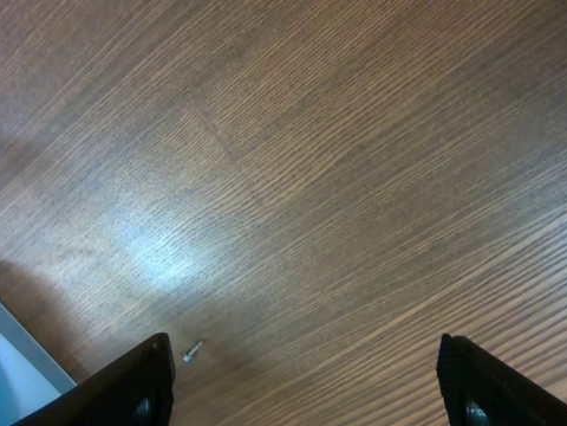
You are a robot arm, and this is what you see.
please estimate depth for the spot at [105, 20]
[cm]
About 29.1 cm
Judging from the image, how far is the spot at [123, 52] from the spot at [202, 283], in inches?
About 7.3 in
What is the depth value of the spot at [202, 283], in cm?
About 31.5 cm
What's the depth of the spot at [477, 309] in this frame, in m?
About 0.269 m
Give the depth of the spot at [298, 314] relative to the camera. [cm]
About 30.1 cm
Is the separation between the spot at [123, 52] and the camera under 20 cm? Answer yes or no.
No
